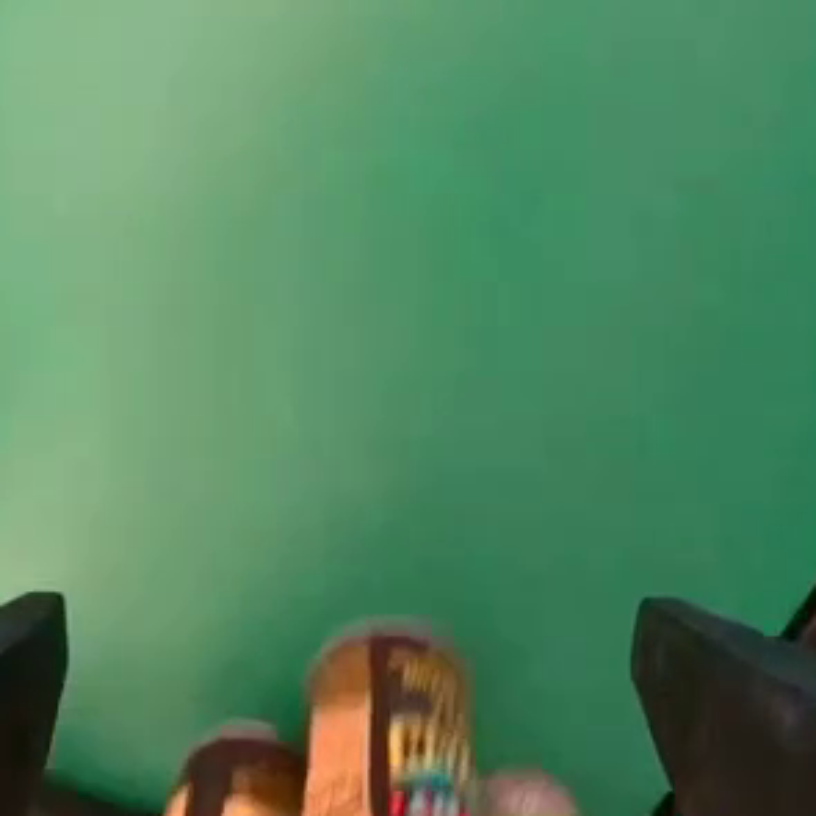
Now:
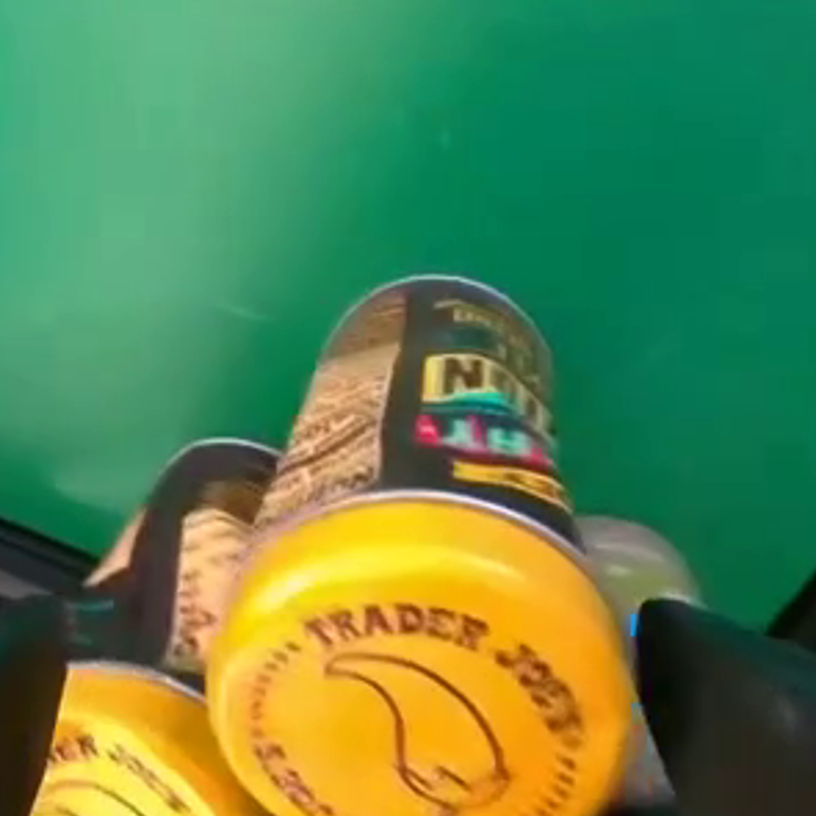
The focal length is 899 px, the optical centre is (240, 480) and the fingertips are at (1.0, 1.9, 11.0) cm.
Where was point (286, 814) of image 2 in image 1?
out of view
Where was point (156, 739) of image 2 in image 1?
out of view
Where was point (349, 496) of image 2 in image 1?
out of view
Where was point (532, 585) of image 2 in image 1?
out of view
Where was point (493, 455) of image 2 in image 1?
out of view
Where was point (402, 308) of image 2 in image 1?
[368, 667]
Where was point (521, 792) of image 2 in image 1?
out of view
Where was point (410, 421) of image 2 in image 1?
[386, 799]
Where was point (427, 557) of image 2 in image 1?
out of view
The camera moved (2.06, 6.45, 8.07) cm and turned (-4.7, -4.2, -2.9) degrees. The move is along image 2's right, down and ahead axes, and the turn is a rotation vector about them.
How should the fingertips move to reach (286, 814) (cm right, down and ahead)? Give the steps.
In image 1: out of view, so can't triangulate
Estimated depth: about 10.5 cm
Right of the camera = (x - centre x) * depth / focal length = (286 - 240) * 10.5 / 899 = 0.5 cm
Down from the camera = (y - centre y) * depth / focal length = (814 - 480) * 10.5 / 899 = 3.9 cm
Offset = (right, down, depth) - fingertips = (0.5, 3.9, 10.5) - (1.0, 1.9, 11.0) = (-0.5, 2.0, -0.5) cm
Would the fingertips close on that exact spot? maybe
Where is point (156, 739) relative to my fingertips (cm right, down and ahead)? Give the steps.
In image 1: out of view, so can't triangulate
Estimated depth: about 12.2 cm
Right of the camera = (x - centre x) * depth / focal length = (156 - 240) * 12.2 / 899 = -1.1 cm
Down from the camera = (y - centre y) * depth / focal length = (739 - 480) * 12.2 / 899 = 3.5 cm
Offset = (right, down, depth) - fingertips = (-1.1, 3.5, 12.2) - (1.0, 1.9, 11.0) = (-2.1, 1.6, 1.2) cm
Would the fingertips close on that exact spot? no
